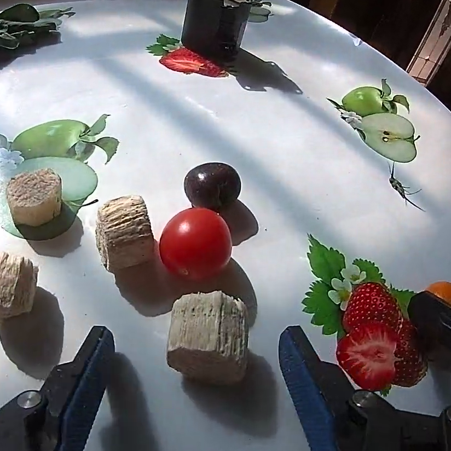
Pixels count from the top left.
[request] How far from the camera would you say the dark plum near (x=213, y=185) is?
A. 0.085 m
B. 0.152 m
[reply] B.
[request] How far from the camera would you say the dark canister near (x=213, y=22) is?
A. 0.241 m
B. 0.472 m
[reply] A.
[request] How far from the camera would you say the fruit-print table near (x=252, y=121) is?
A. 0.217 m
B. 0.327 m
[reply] A.
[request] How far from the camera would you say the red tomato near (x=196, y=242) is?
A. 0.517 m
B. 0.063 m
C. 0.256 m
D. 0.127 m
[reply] D.
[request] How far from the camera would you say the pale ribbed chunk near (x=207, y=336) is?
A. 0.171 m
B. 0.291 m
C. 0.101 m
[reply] C.
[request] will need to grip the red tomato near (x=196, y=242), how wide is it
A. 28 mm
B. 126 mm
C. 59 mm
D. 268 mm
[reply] A.
